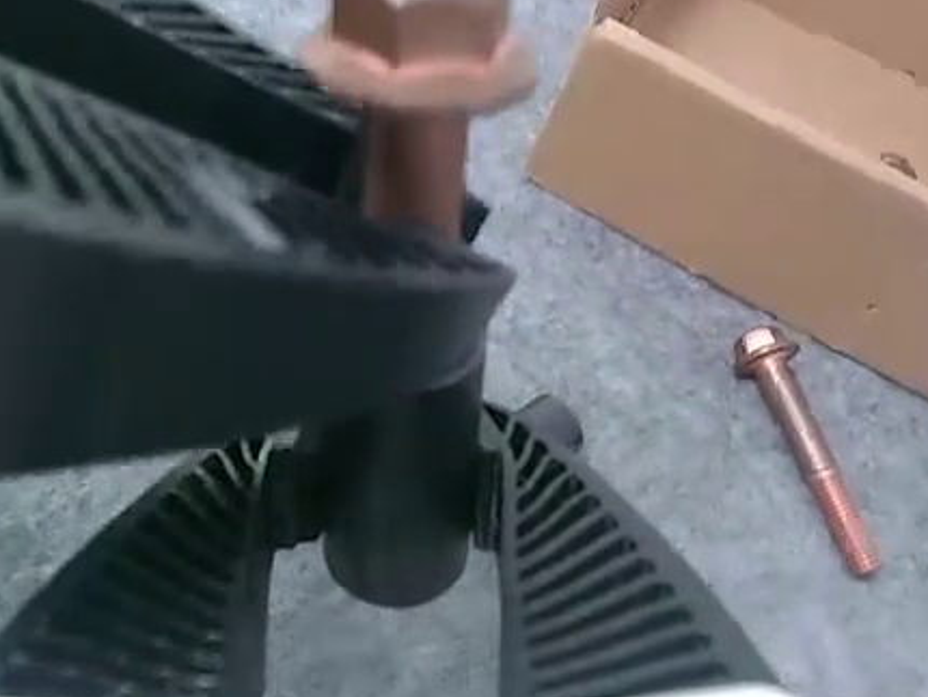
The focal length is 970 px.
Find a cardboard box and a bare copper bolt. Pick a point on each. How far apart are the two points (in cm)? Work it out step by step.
Cardboard box: at (799, 42), depth ≈ 44.0 cm
Bare copper bolt: at (765, 350), depth ≈ 29.5 cm
Offset in the image plane ≈ 13.8 cm
Depth offset = 44.0 - 29.5 = 14.5 cm
Straight-line distance = √(offset in the image plane² + depth offset²) = √(13.8² + 14.5²) = 20.0 cm
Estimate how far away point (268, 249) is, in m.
0.071
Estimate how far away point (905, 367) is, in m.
0.316
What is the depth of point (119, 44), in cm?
9.6
